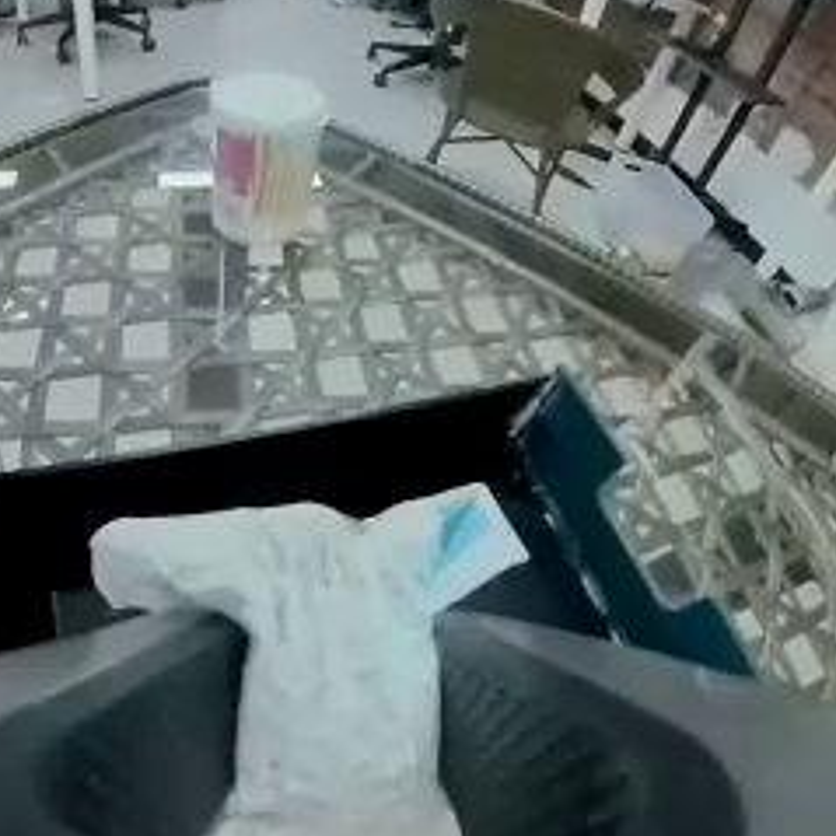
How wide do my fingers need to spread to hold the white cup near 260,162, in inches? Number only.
2.0
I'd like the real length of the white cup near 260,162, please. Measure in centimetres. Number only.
8.7
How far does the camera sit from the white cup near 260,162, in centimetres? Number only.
23.2
